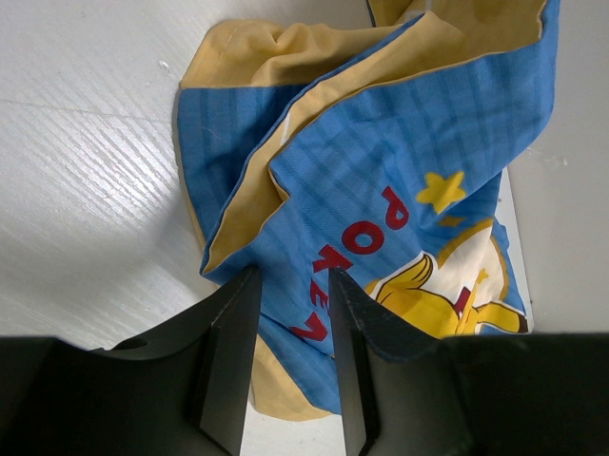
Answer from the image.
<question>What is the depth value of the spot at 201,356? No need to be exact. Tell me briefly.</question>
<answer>The camera is 7 centimetres from the spot at 201,356.</answer>
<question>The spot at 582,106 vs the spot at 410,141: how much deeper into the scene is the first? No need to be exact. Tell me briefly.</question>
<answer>I'd say 19 centimetres.</answer>
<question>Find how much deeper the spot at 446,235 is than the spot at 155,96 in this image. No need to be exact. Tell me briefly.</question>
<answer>By about 7 centimetres.</answer>
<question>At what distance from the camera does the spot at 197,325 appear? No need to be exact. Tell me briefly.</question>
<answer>I'd say 9 centimetres.</answer>
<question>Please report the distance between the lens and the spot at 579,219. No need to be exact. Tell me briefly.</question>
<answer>I'd say 50 centimetres.</answer>
